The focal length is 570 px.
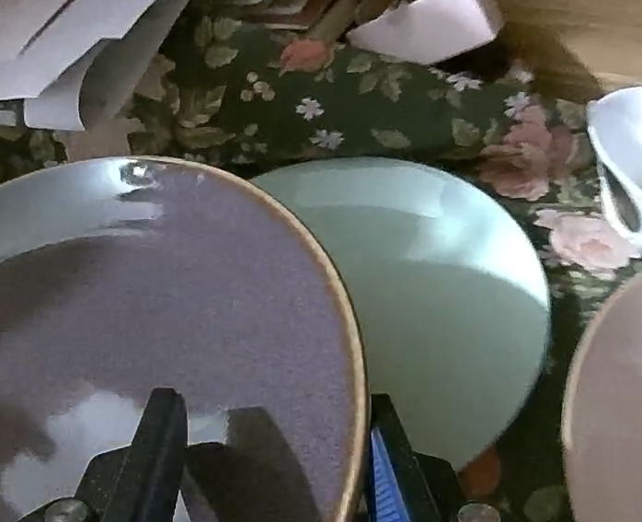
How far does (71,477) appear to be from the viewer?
4.95 inches

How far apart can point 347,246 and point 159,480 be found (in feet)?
0.653

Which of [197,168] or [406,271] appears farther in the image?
[406,271]

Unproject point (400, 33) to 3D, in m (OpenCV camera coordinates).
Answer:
(0.040, -0.110, 0.261)

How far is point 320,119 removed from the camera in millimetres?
261

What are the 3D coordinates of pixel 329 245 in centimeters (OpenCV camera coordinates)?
(0.4, -0.8, 27.8)

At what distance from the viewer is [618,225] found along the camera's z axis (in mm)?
245

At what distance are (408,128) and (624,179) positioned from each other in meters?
0.103

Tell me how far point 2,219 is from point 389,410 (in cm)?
15.0

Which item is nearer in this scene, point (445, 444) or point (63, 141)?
point (445, 444)

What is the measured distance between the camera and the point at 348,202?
0.288m

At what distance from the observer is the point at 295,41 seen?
240 millimetres

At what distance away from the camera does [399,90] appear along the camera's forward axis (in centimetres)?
25.2

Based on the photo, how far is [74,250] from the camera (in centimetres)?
17.2

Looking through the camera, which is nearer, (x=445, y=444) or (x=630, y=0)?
(x=445, y=444)

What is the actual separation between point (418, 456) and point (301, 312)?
4.5cm

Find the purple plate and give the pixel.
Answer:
(134,398)

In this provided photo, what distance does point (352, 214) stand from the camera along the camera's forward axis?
0.941 ft
